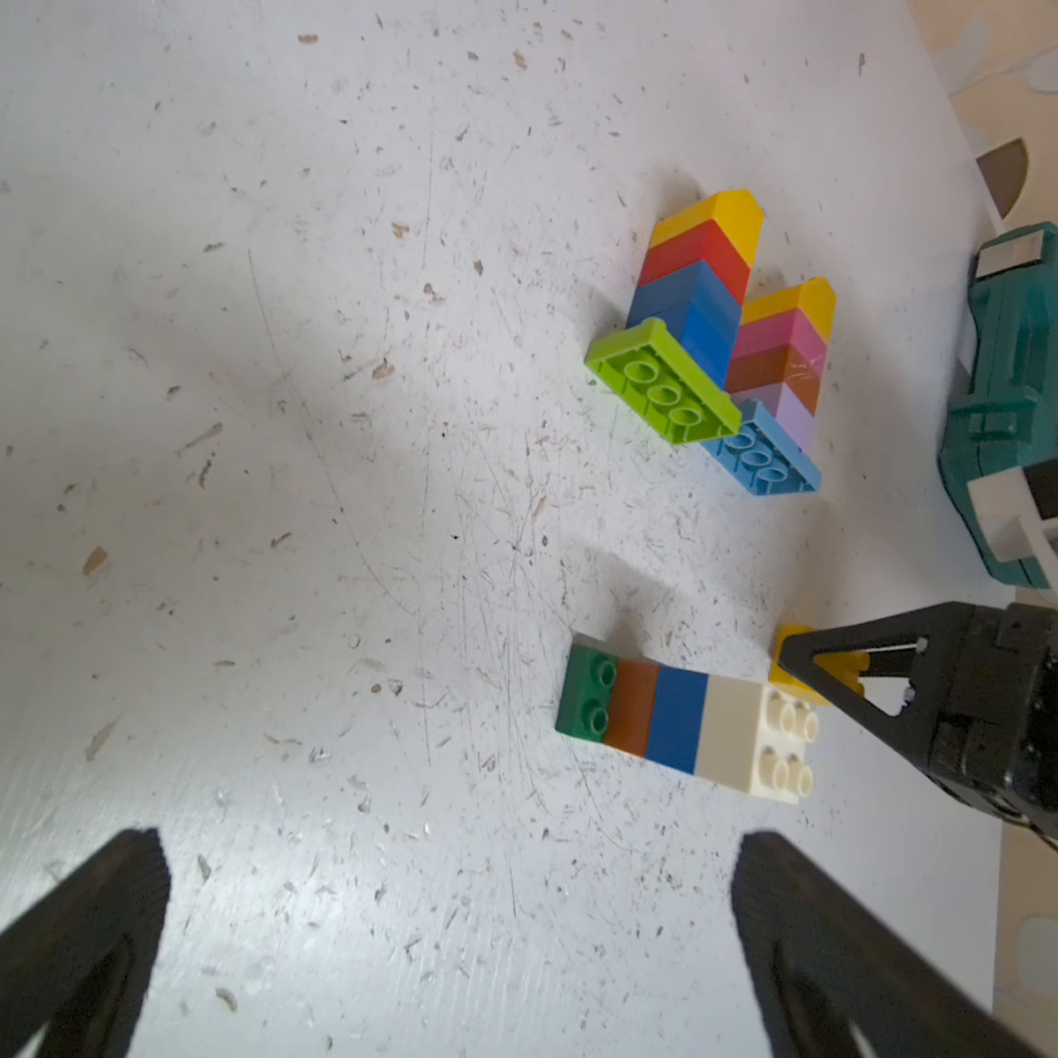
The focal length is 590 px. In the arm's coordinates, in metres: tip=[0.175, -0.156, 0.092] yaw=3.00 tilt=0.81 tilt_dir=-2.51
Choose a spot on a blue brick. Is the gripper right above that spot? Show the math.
Blue brick: pixel (679, 696)
Where the gripper would land: (267, 743)
Offset right in the image ~ 0.127 m
Offset up in the image ~ 0.003 m
Image right, in the arm's axes = (cos(yaw), sin(yaw)) = (cos(3.00), sin(3.00)) = (-0.990, 0.141)
Image up, in the arm's axes = (-sin(yaw), cos(yaw)) = (-0.141, -0.990)
Move = offset right * image right + offset up * image up = 0.127 * (-0.990, 0.141) + 0.003 * (-0.141, -0.990) = (-0.126, 0.015) m
Goal = tip + move = (0.175, -0.156) + (-0.126, 0.015) = (0.049, -0.141) m
Length of the move = sqrt((-0.126)**2 + 0.015**2) = 0.127 m
Lined up (within 0.02 m)? 0.127 >= 0.02, so no
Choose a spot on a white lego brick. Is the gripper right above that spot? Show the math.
White lego brick: pixel (756, 721)
Where the gripper would land: (267, 743)
Offset right in the image ~ 0.126 m
Offset up in the image ~ 0.000 m
Image right, in the arm's axes = (cos(yaw), sin(yaw)) = (cos(3.00), sin(3.00)) = (-0.990, 0.141)
Image up, in the arm's axes = (-sin(yaw), cos(yaw)) = (-0.141, -0.990)
Move = offset right * image right + offset up * image up = 0.126 * (-0.990, 0.141) + 0.000 * (-0.141, -0.990) = (-0.125, 0.018) m
Goal = tip + move = (0.175, -0.156) + (-0.125, 0.018) = (0.050, -0.138) m
Length of the move = sqrt((-0.125)**2 + 0.018**2) = 0.126 m
Lined up (within 0.02 m)? 0.126 >= 0.02, so no
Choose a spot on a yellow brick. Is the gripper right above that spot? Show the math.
Yellow brick: pixel (732, 207)
Where the gripper would land: (267, 743)
Offset right in the image ~ 0.177 m
Offset up in the image ~ 0.184 m
Image right, in the arm's axes = (cos(yaw), sin(yaw)) = (cos(3.00), sin(3.00)) = (-0.990, 0.141)
Image up, in the arm's axes = (-sin(yaw), cos(yaw)) = (-0.141, -0.990)
Move = offset right * image right + offset up * image up = 0.177 * (-0.990, 0.141) + 0.184 * (-0.141, -0.990) = (-0.201, -0.157) m
Goal = tip + move = (0.175, -0.156) + (-0.201, -0.157) = (-0.026, -0.313) m
Length of the move = sqrt((-0.201)**2 + (-0.157)**2) = 0.255 m
Lined up (within 0.02 m)? 0.255 >= 0.02, so no
